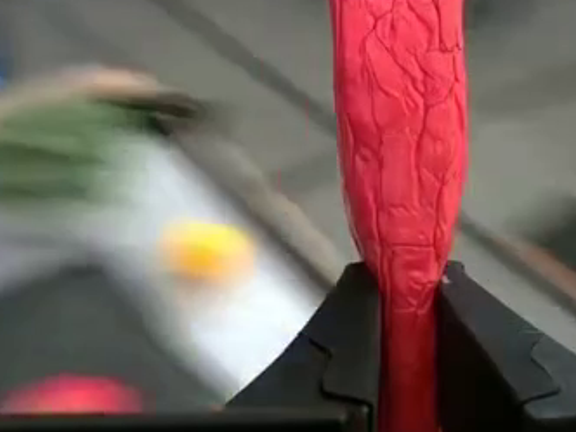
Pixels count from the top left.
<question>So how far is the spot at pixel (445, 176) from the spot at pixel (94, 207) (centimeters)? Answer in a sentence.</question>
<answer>The real-world distance between the spot at pixel (445, 176) and the spot at pixel (94, 207) is approximately 53.7cm.</answer>
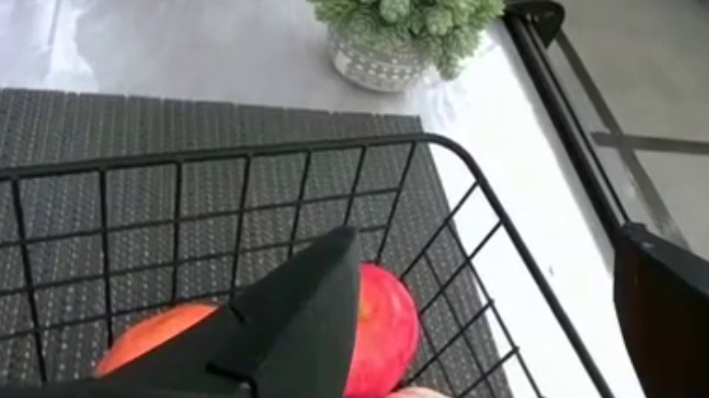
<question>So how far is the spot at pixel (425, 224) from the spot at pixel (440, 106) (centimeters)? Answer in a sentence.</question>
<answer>The real-world distance between the spot at pixel (425, 224) and the spot at pixel (440, 106) is approximately 13.2cm.</answer>
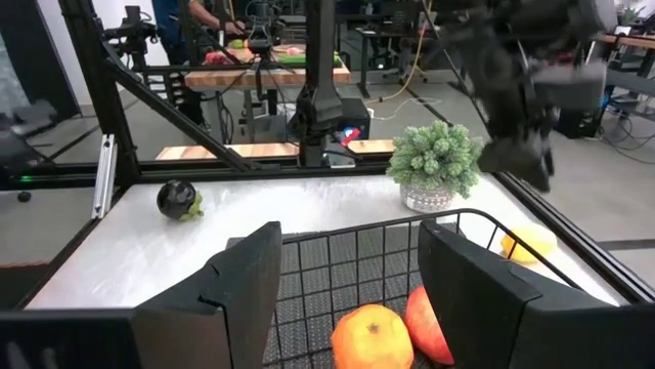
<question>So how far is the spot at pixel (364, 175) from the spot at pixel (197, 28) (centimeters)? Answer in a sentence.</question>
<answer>The real-world distance between the spot at pixel (364, 175) and the spot at pixel (197, 28) is approximately 173.4cm.</answer>
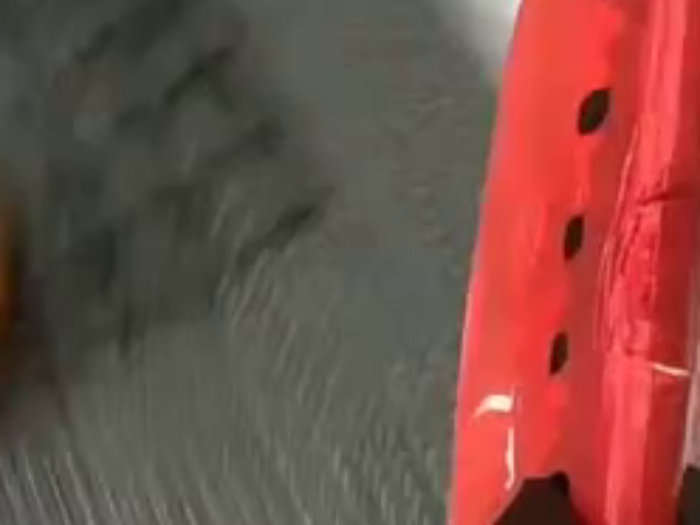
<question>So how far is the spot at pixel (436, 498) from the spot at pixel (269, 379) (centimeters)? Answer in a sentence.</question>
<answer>The real-world distance between the spot at pixel (436, 498) and the spot at pixel (269, 379) is approximately 5.3cm.</answer>
